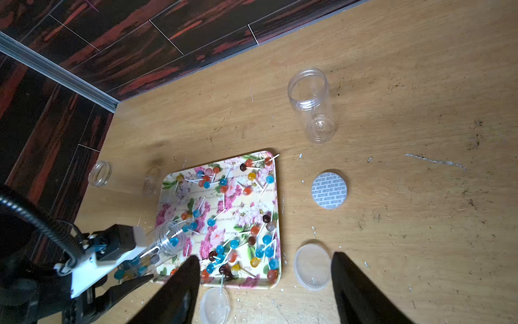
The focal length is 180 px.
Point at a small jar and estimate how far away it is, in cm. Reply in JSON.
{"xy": [308, 85], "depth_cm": 24.0}
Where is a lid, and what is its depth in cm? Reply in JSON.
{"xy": [312, 265], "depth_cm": 26.6}
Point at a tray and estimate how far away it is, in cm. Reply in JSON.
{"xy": [182, 196], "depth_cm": 41.6}
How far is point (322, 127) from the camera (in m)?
0.281
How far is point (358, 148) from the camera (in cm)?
29.3
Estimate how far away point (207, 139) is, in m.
0.450
